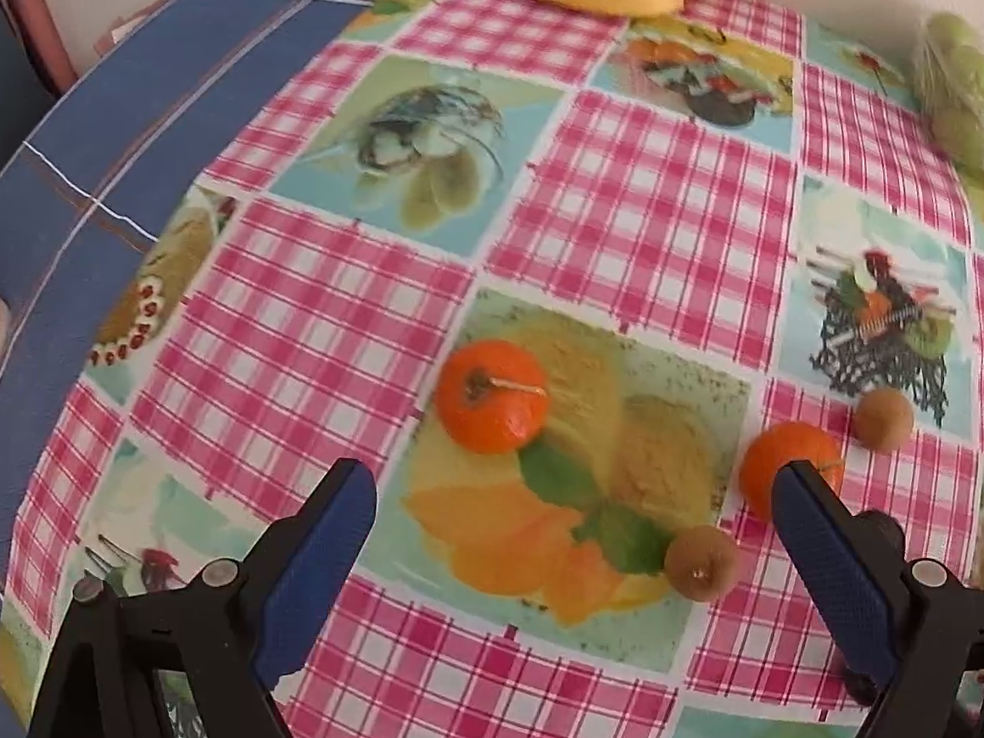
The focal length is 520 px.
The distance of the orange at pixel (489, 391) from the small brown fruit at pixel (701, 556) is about 0.08 m.
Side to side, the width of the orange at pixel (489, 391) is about 0.04 m.
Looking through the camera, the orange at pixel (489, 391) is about 0.16 m away.
